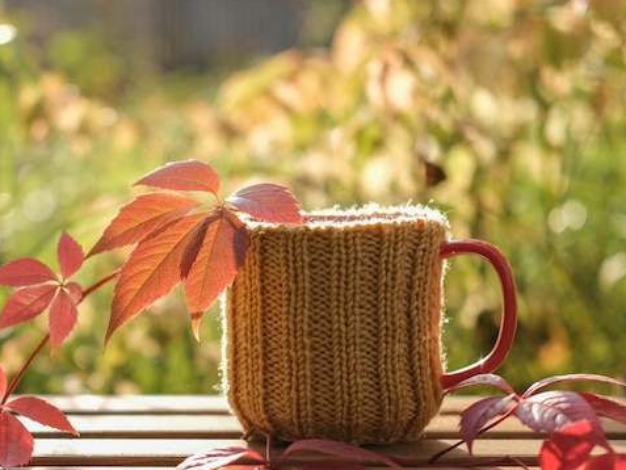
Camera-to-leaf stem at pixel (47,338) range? 0.672 m
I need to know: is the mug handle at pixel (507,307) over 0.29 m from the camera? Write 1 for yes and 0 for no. 1
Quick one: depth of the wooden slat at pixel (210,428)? 0.737 m
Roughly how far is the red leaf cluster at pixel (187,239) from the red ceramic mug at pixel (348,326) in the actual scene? 0.076 m
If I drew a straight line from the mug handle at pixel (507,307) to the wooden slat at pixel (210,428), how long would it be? 0.144 m
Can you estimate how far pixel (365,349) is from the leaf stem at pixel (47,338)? 0.130 m
